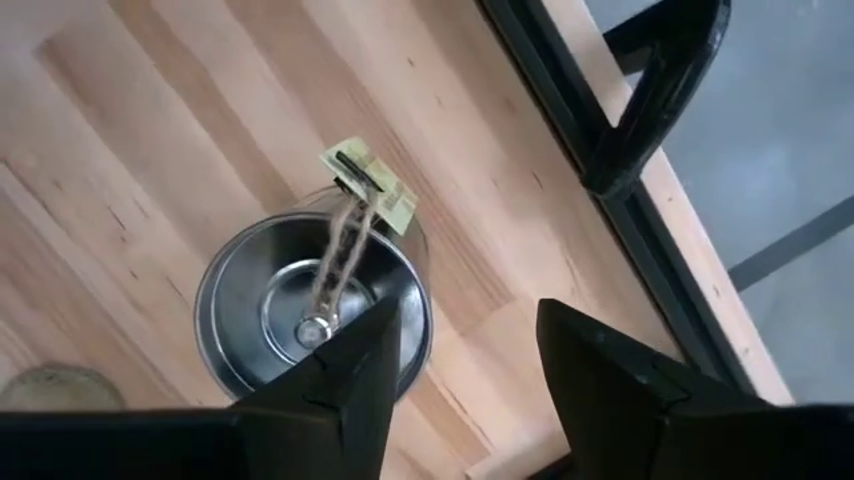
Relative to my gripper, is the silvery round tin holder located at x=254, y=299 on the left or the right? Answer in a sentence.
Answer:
For the silvery round tin holder located at x=254, y=299, it's left.
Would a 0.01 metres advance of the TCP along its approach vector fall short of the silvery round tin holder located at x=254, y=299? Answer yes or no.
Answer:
Yes.
